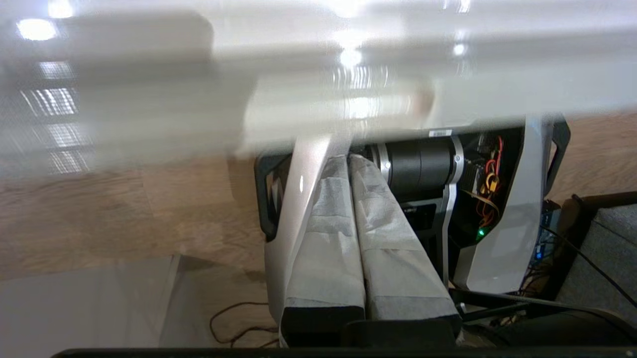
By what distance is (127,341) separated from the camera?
58.3 centimetres

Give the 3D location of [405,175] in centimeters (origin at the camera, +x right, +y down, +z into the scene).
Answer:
(15.8, -1.6, 57.9)

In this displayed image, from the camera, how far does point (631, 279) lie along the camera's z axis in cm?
81.8

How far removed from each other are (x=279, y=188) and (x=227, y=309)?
532 mm

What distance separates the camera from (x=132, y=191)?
0.698 m

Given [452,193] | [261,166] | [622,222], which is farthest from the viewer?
[622,222]

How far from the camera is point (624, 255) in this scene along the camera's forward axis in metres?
0.830

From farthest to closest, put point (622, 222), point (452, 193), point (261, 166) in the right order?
point (622, 222) → point (452, 193) → point (261, 166)

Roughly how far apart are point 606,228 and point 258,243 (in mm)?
941

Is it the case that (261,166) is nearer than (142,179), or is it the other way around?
(261,166)

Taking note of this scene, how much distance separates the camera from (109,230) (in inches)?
28.60

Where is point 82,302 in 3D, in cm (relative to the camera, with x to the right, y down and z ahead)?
(-49.0, 24.6, 66.7)

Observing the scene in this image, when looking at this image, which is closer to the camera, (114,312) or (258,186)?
(258,186)

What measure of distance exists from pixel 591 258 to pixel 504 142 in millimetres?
635

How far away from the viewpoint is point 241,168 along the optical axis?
725 millimetres

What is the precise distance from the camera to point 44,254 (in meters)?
0.717

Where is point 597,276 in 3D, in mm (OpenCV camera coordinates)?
(791, 260, 903)

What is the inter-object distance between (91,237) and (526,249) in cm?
94.5

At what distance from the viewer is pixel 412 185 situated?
23.28 inches

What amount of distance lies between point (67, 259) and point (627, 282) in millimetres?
1385

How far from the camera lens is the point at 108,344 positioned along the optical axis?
1.896 ft

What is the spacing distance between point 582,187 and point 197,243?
1.124 m

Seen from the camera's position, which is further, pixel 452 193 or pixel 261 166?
pixel 452 193
